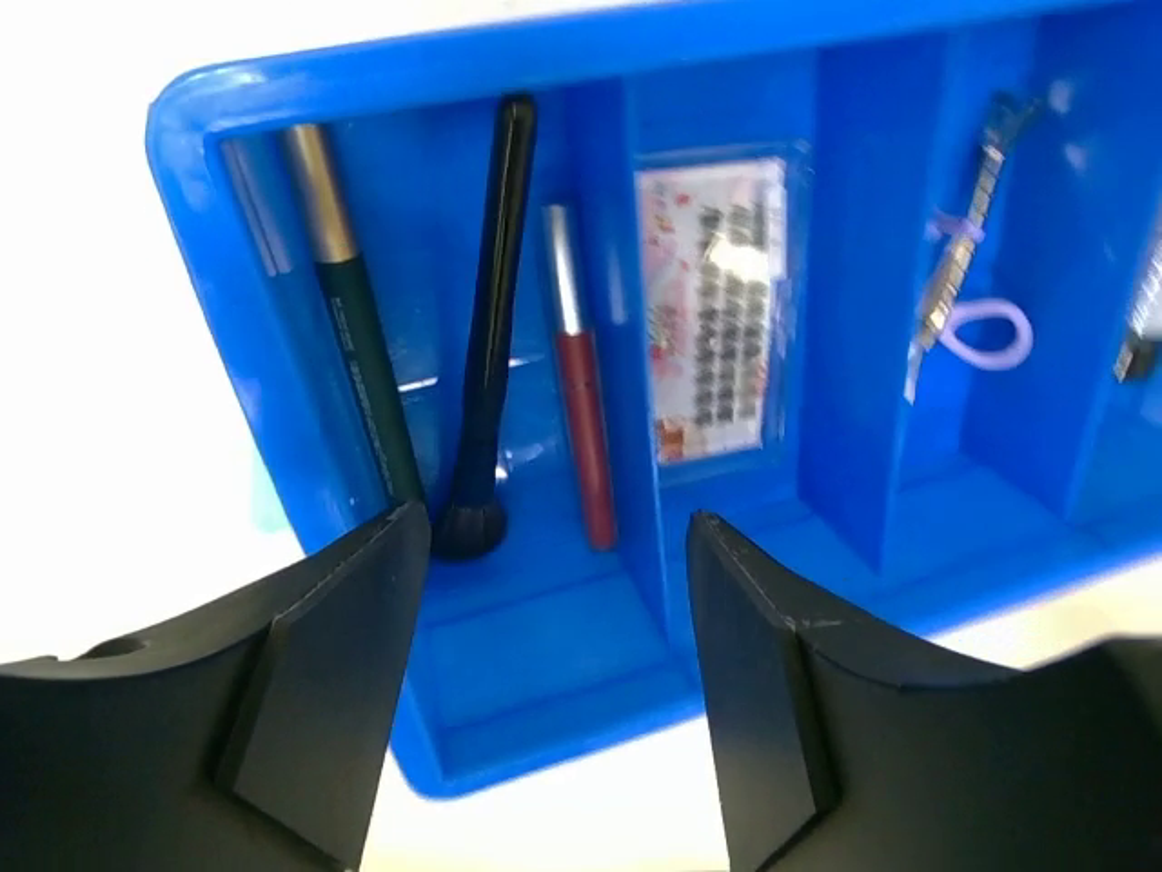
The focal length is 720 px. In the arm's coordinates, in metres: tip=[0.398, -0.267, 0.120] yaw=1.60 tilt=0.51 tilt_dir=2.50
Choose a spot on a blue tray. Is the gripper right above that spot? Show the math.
Blue tray: at (182, 200)
Going straight down, the gripper lands at: (471, 370)
Gap right in the picture ≈ -0.059 m
Gap up in the picture ≈ 0.065 m
Picture right, in the arm's axes = (cos(yaw), sin(yaw)) = (cos(1.60), sin(1.60)) = (-0.029, 1.000)
Picture up, in the arm's axes = (-sin(yaw), cos(yaw)) = (-1.000, -0.029)
Move = gap right * picture right + gap up * picture up = -0.059 * (-0.029, 1.000) + 0.065 * (-1.000, -0.029) = (-0.063, -0.061) m
Goal = tip + move = (0.398, -0.267) + (-0.063, -0.061) = (0.335, -0.328) m
Distance to move = sqrt((-0.063)^2 + (-0.061)^2) = 0.088 m
Lined up (within 0.02 m)? 0.088 >= 0.02, so no
